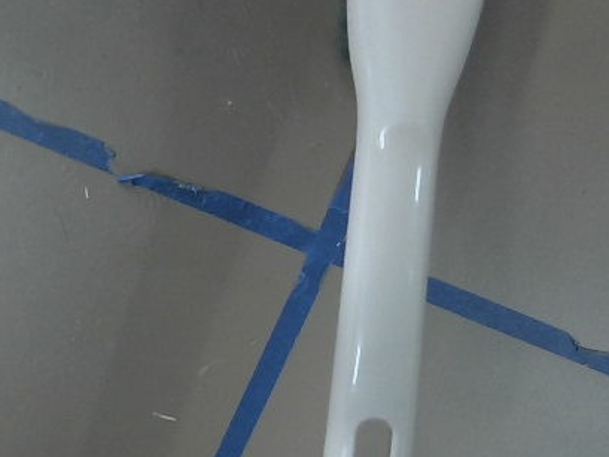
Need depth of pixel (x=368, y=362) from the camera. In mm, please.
roughly 194 mm
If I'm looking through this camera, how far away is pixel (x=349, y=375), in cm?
roughly 20 cm
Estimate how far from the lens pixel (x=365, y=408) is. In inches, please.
roughly 8 in
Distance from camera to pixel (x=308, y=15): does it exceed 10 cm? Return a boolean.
true
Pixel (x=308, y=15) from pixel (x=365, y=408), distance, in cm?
roughly 13 cm
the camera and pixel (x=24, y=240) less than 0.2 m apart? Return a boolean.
false
